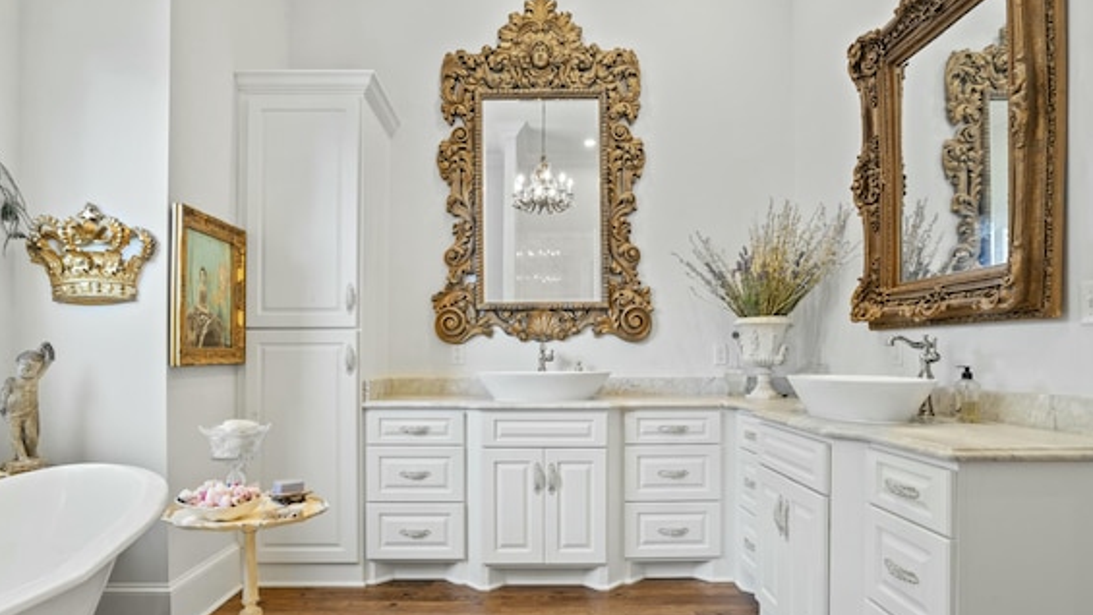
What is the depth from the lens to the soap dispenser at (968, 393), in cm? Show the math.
Opposite edges: (966, 365), (968, 422)
True span across the line of sight ≈ 19.3 cm
Apparent span = √((968 - 966)² + (422 - 365)²) = 57 px
Focal length ≈ 610 px
Distance from the camera = focal length × true span / apparent span = 610 × 19.3 / 57 = 206.5 cm
